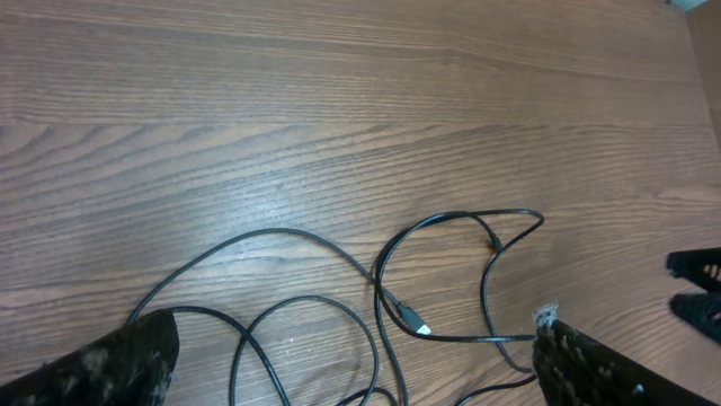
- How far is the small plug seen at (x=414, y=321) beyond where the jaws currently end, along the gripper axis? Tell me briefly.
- Something like 21.7 centimeters.
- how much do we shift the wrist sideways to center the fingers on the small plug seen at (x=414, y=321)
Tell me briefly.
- Should be 5.5 centimeters right.
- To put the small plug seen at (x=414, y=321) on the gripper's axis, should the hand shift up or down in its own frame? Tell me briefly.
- Shift down.
